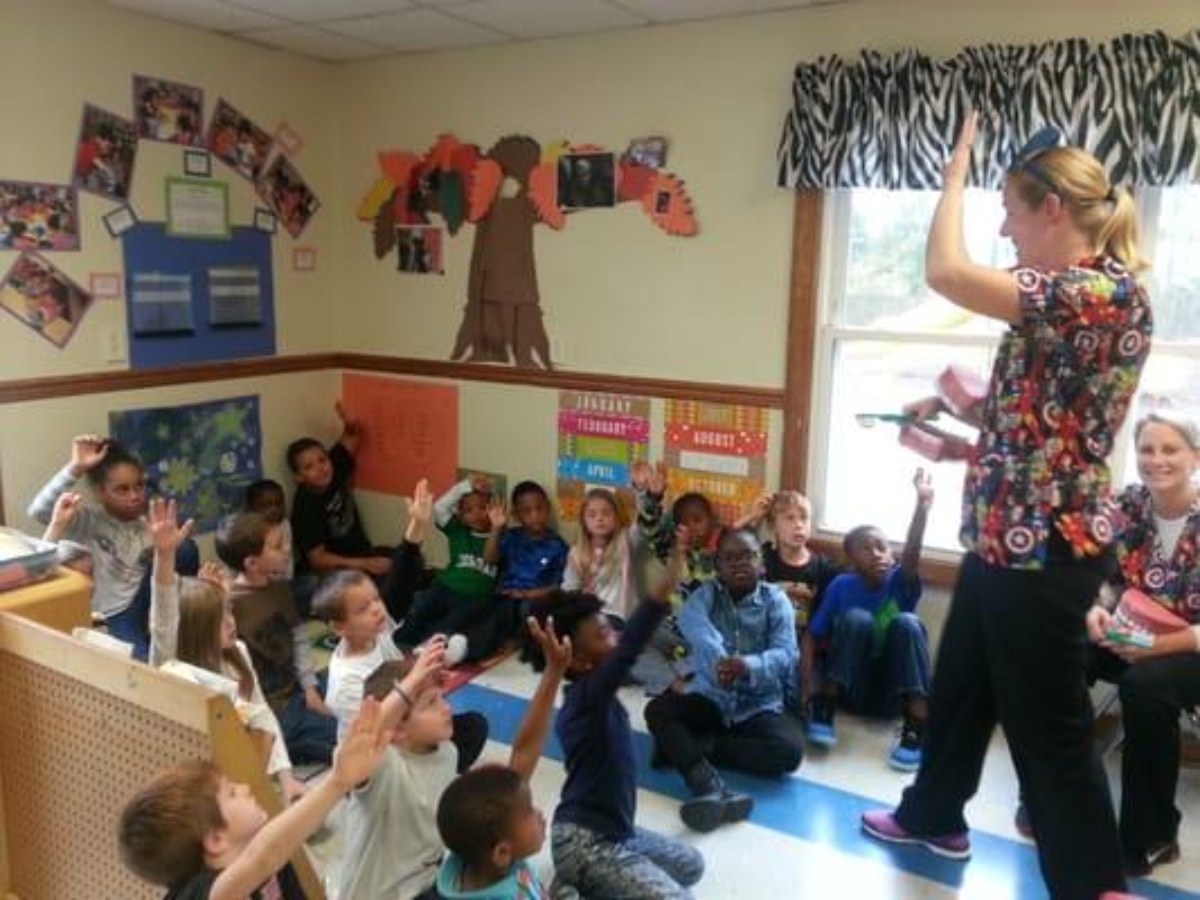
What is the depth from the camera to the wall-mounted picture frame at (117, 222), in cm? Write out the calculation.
Edge pixels: (105, 228), (133, 209)
Actual span across the view ≈ 11.6 cm
Span in the image = √((133 − 105)² + (228 − 209)²) = 34 px
Focal length ≈ 990 px
Depth = focal length × actual span ÷ span in the image = 990 × 11.6 ÷ 34 = 337.8 cm
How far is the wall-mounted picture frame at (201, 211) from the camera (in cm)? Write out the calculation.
Edge pixels: (165, 207), (229, 207)
Actual span across the view ≈ 23.1 cm
Span in the image = 229 − 165 = 64 px
Depth = focal length × actual span ÷ span in the image = 990 × 23.1 ÷ 64 = 357.3 cm
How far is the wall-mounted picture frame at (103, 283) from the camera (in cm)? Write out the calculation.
Edge pixels: (88, 285), (122, 285)
Actual span across the view ≈ 11.6 cm
Span in the image = 122 − 88 = 34 px
Depth = focal length × actual span ÷ span in the image = 990 × 11.6 ÷ 34 = 337.8 cm
